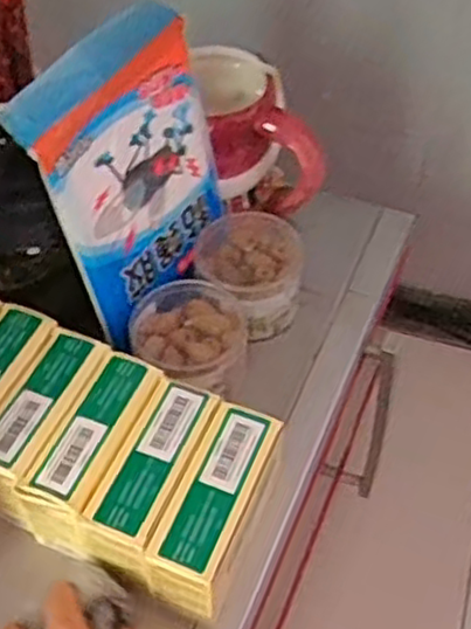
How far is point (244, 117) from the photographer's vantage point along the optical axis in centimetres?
58.6

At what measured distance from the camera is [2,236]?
0.503 metres

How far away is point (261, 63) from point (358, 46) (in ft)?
0.680

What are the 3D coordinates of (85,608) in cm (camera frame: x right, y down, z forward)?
(-8.0, 15.7, 42.4)

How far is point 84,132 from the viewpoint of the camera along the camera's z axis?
0.457 m

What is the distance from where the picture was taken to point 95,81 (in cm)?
46.2

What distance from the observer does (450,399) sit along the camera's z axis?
3.133 ft

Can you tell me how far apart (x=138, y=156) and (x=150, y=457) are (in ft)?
0.614

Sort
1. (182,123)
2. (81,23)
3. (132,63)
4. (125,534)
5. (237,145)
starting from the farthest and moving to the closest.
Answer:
(81,23), (237,145), (182,123), (132,63), (125,534)

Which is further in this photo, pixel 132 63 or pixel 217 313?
pixel 217 313

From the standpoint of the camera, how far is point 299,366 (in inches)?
24.17

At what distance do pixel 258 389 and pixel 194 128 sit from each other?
195 millimetres

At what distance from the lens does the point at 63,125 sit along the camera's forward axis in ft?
1.449

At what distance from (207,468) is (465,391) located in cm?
58.2

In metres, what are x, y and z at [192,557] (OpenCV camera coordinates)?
(-0.022, 0.124, 0.409)

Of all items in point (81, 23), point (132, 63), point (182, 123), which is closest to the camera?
point (132, 63)

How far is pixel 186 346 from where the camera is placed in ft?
1.741

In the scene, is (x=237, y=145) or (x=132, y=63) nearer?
(x=132, y=63)

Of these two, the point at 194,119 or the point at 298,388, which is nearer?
the point at 194,119

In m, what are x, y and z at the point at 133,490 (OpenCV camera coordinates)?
(-0.055, 0.095, 0.431)

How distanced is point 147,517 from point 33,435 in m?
0.087

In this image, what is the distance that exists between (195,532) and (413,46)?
51.8cm

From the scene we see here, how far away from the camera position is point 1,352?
0.496 meters
